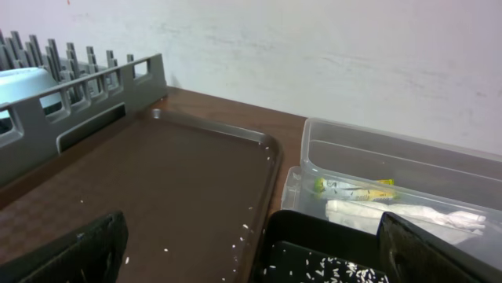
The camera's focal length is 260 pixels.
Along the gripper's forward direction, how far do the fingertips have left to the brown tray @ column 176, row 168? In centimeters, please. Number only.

25.8

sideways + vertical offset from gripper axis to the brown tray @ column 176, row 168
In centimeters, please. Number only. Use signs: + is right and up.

[-11.0, -12.6]

